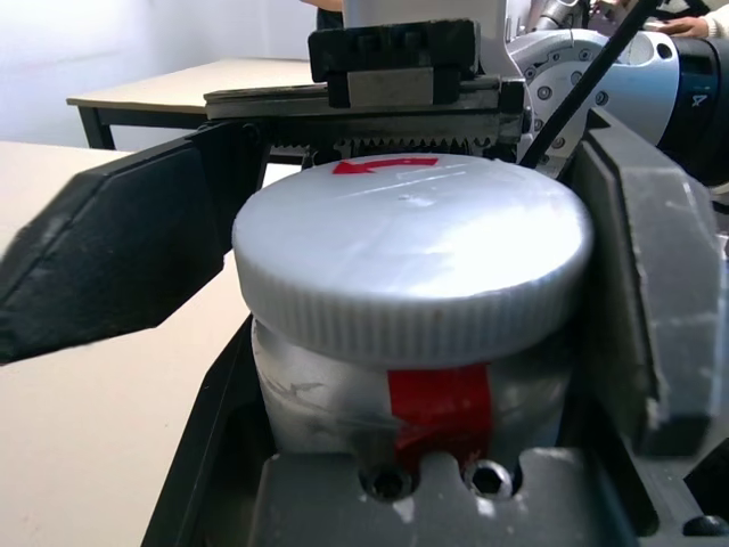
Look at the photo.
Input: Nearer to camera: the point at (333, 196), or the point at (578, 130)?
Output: The point at (333, 196), it seems.
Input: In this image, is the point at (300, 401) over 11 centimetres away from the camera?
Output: Nope.
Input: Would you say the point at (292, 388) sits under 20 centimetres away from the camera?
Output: Yep.
